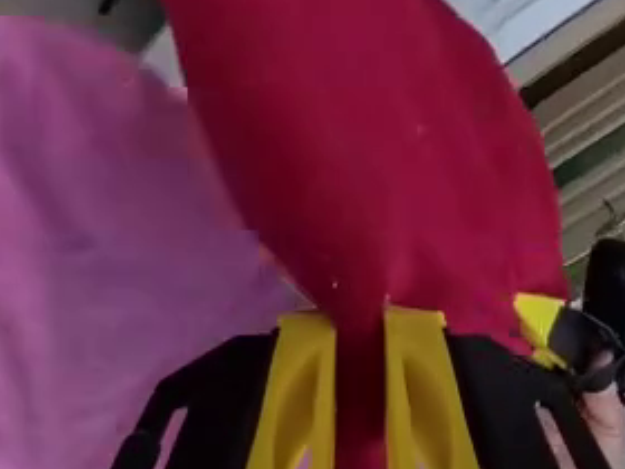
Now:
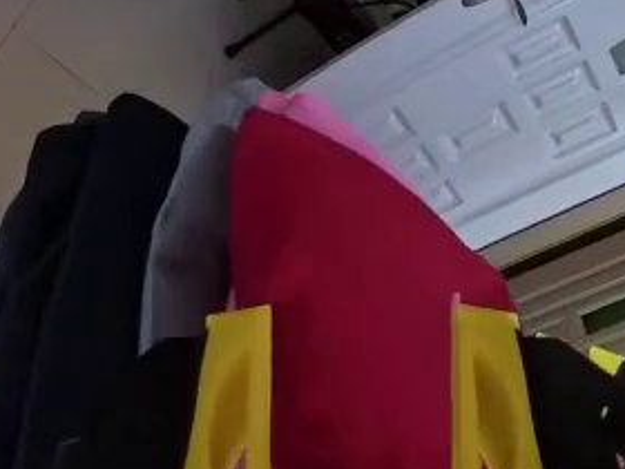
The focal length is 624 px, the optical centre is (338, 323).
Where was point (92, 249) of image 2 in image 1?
out of view
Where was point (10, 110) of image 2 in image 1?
out of view
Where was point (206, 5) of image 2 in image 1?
out of view
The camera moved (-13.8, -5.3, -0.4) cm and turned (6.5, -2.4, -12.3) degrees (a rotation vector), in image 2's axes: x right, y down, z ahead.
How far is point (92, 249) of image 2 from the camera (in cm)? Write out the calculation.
Match in image 1: out of view, so can't triangulate
Depth by eye ≈ 31.6 cm
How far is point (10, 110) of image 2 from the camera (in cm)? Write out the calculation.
Match in image 1: out of view, so can't triangulate
Depth by eye ≈ 127.9 cm
